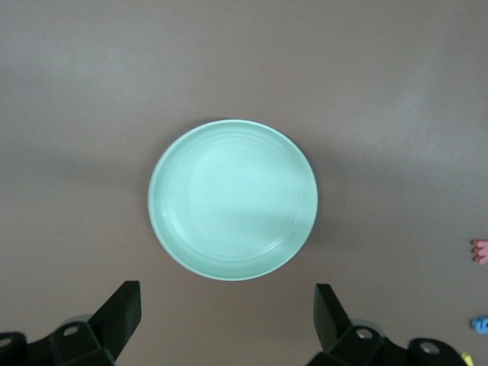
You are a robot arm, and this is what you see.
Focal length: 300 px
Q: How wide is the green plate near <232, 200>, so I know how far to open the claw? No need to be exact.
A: 200 mm
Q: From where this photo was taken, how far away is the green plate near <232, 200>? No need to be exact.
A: 372 mm
